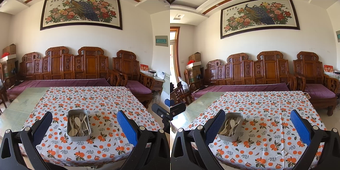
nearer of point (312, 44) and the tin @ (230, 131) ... the tin @ (230, 131)
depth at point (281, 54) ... 5 feet
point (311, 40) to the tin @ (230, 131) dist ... 7 feet
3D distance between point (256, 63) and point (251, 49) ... 1 foot
